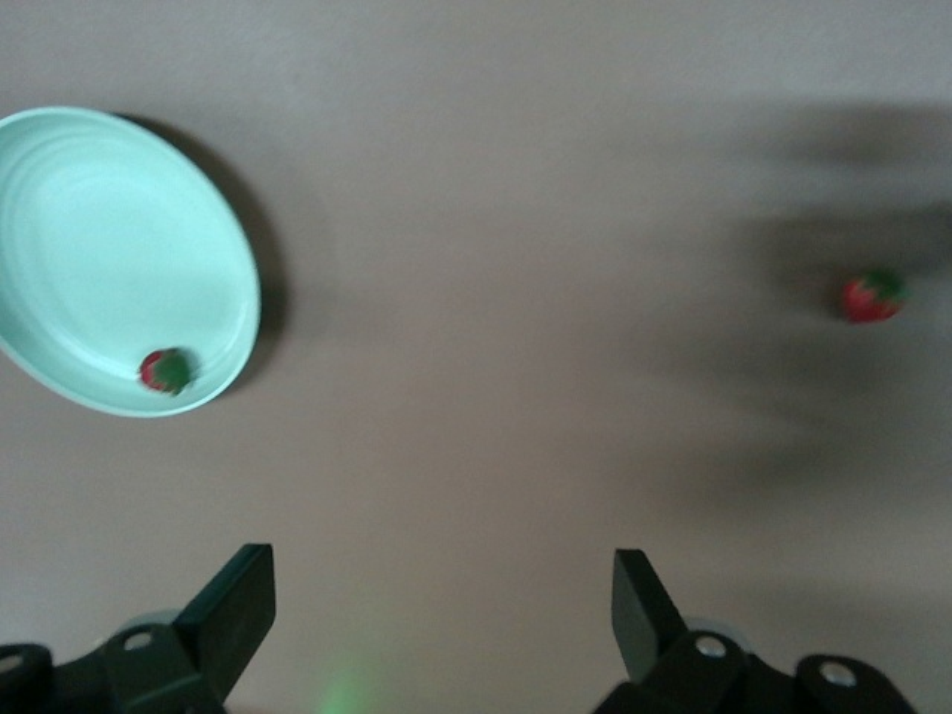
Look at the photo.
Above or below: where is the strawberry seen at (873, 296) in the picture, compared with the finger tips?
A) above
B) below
A
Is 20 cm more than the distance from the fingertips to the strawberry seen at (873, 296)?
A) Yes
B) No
B
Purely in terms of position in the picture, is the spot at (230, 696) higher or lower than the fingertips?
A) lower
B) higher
A
